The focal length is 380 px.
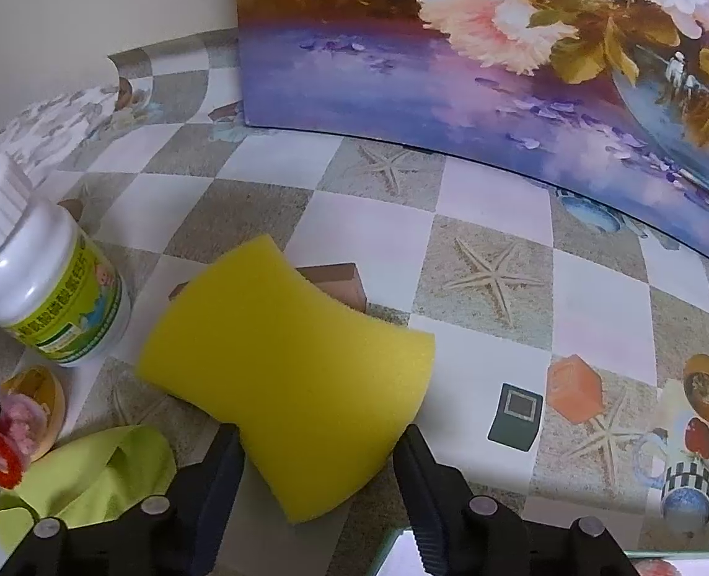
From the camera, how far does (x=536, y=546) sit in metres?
0.06

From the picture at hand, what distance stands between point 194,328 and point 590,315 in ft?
0.58

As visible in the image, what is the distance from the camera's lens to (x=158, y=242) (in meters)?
0.19

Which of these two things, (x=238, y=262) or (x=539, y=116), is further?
(x=539, y=116)

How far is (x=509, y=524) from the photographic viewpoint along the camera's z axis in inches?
2.61

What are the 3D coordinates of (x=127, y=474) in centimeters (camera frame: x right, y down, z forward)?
(-8.7, 7.0, 11.4)

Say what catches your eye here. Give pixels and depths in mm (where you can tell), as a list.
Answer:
- flower painting (525,20)
- yellow sponge (289,373): 118 mm
- white bottle (29,274): 101 mm
- checkered tablecloth (488,218): 195 mm

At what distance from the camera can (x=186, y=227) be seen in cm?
19.8

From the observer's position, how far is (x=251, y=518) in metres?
0.12

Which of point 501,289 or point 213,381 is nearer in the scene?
point 213,381

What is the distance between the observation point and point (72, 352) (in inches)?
5.29

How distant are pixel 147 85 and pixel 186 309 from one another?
287mm

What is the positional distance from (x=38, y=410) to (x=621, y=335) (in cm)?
27.0

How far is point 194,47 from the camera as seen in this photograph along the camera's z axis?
10.02 inches

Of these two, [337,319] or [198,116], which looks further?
[198,116]

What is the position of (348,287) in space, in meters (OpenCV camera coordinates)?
(-0.003, 0.000, 0.172)

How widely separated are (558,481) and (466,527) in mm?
82

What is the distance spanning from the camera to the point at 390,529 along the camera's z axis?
0.12 metres
